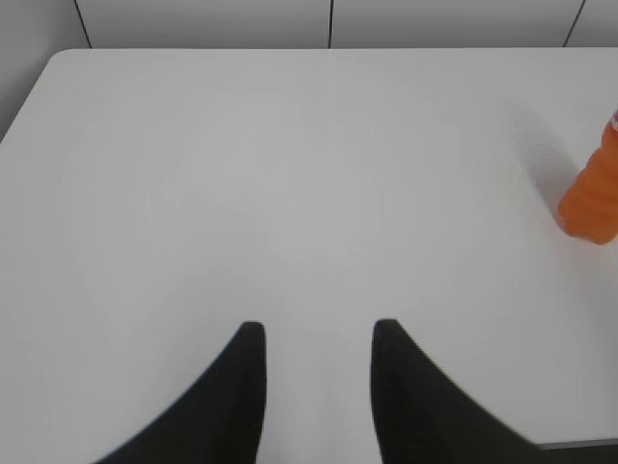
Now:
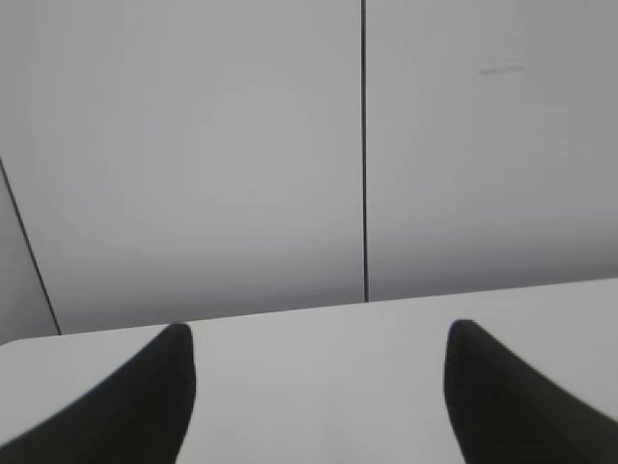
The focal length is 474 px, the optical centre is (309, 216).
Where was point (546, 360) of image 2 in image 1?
[434, 90]
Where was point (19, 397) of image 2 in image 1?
[92, 80]
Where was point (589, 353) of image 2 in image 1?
[463, 89]
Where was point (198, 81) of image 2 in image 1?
out of view
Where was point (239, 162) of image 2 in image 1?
out of view
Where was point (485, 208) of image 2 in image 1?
out of view
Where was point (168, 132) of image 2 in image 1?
out of view
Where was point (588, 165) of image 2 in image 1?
out of view
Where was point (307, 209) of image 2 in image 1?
out of view
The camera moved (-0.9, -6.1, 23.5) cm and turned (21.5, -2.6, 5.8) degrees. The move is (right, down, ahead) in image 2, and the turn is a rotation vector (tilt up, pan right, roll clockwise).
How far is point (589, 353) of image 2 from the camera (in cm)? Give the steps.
Match in image 1: (463, 89)
Lens distortion: small
Corrected for the turn = (463, 89) rotated by (-21.5, 2.6, -5.8) degrees = (477, 254)
Parallax in x = 477 - 589 = -112 px
Pixels from centre = 477 - 309 = 168 px
Depth = (focal length × move right - pixels from centre × move ahead) / parallax = (474 × (-0.9) - 168 × 23.5) / (-112) = (-426.6 - 3948) / (-112) = -4374.6 / (-112) = 39.1 cm
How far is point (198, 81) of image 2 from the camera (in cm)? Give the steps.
Match in image 1: out of view, so can't triangulate
Depth by eye ≈ 45.5 cm
